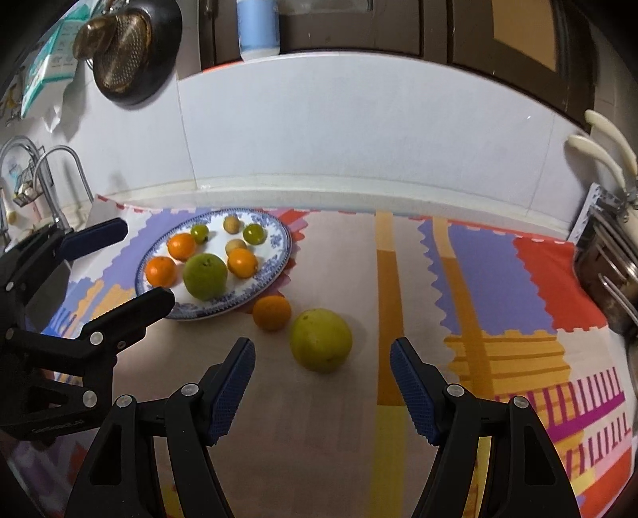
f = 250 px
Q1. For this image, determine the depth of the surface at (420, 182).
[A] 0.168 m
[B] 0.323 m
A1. B

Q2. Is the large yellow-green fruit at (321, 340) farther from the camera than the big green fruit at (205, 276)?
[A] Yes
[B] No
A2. B

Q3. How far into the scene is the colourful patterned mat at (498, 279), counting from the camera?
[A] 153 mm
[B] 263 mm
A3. B

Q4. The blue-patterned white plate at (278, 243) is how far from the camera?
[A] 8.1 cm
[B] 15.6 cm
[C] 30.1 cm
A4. C

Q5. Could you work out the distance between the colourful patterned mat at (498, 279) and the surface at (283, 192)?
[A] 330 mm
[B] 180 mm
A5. A

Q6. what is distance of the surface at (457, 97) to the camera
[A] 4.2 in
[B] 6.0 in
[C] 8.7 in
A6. C

